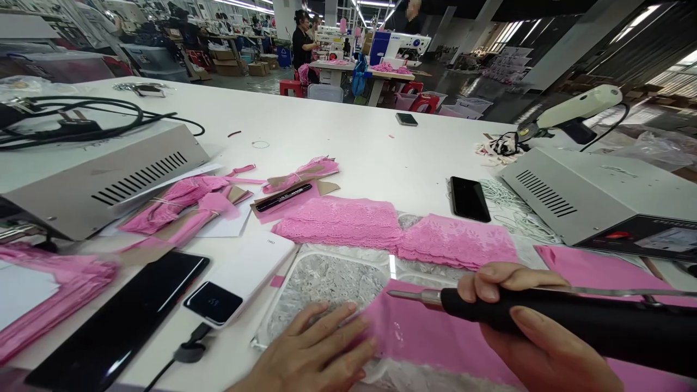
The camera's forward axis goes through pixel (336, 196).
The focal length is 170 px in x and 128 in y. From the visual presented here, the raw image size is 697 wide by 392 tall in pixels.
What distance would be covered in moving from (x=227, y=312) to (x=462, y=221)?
0.408 metres

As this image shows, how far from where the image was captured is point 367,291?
241 millimetres

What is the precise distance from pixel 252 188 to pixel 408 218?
13.70 inches

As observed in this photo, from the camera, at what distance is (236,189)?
1.173ft

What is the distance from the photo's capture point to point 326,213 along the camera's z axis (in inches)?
12.22

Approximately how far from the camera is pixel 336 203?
33.0 centimetres

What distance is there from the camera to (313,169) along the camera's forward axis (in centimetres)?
40.4

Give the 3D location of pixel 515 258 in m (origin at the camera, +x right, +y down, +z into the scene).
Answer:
(0.306, 0.142, 0.293)

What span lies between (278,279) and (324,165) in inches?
12.44

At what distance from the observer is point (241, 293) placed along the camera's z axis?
0.211 meters

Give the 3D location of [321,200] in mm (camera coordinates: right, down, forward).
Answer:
(-29, 10, 340)

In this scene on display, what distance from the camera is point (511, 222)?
0.395 metres

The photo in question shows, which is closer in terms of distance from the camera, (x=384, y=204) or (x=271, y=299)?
(x=271, y=299)

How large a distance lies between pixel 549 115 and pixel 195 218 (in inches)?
45.26

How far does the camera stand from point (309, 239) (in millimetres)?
285

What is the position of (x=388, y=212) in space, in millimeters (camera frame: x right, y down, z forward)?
(100, 41, 326)

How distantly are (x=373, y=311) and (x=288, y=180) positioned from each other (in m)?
0.323

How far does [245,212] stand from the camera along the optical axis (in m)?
0.331

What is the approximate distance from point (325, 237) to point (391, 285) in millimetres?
133
